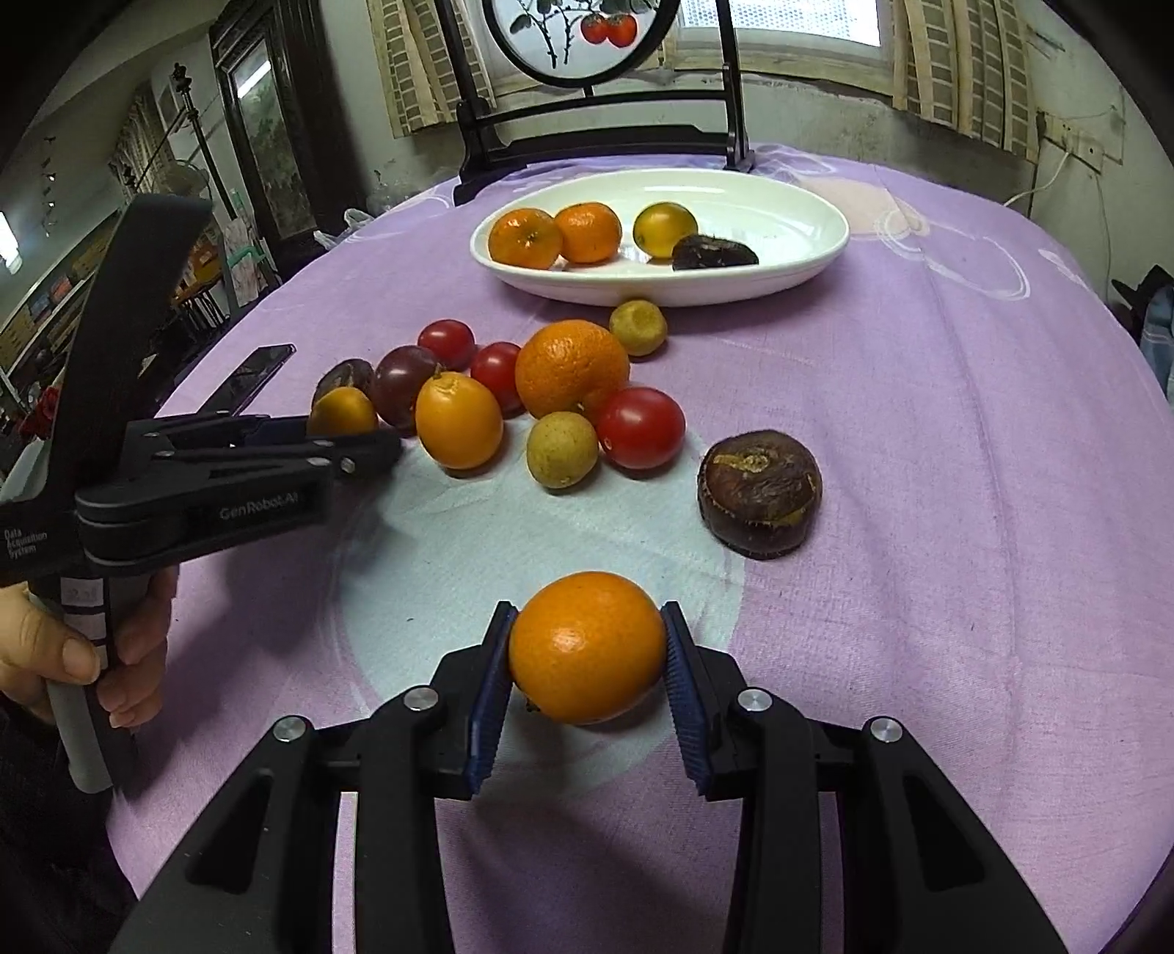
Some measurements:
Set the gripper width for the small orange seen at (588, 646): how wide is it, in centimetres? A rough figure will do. 4 centimetres wide.
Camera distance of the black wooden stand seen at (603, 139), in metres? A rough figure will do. Estimated at 0.42 metres.
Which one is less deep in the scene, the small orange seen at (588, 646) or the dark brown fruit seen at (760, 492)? I'd say the small orange.
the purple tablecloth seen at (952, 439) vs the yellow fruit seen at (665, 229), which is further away It would be the yellow fruit.
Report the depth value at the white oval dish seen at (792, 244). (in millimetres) Estimated at 252 millimetres.
